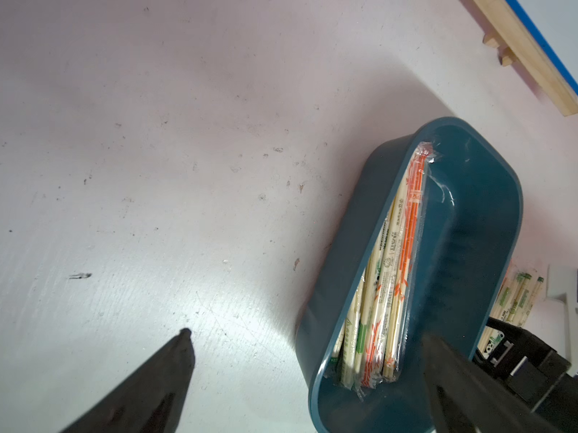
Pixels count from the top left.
> How much distance separates the camera from pixel (227,102) (cm)? Tell me briefly.
Approximately 17.6 cm.
> Tell me the distance between the camera and pixel (115,247). (Unit: cm) Tell me briefly.
Roughly 16.8 cm from the viewpoint.
> Which is the closer of the two, pixel (24,366) or pixel (530,84)? Tell me briefly.
Pixel (24,366), by the look of it.
> At what distance from the camera does pixel (347,401) appear (cm)? Answer in a sentence.
I'd estimate 22.7 cm.
> Does the camera see pixel (543,136) from a shorter distance than pixel (352,356)?
Nope.
